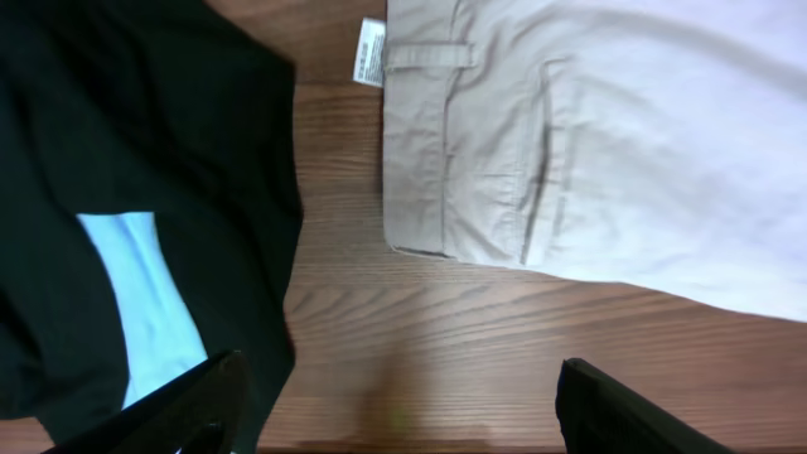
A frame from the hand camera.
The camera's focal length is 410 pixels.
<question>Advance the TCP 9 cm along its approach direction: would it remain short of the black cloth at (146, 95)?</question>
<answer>Yep.</answer>
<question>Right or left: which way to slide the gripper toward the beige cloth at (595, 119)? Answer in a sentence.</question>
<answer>Measured against the claw, the beige cloth at (595, 119) lies right.</answer>
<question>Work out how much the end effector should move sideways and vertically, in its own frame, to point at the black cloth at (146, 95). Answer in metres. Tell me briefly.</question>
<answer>The gripper should go 0.161 m left and 0.035 m up.</answer>
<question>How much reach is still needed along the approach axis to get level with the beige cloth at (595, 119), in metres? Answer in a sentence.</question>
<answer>Counting only the direction the gripper points, the beige cloth at (595, 119) is ahead of the jaw tips by 0.174 m.</answer>
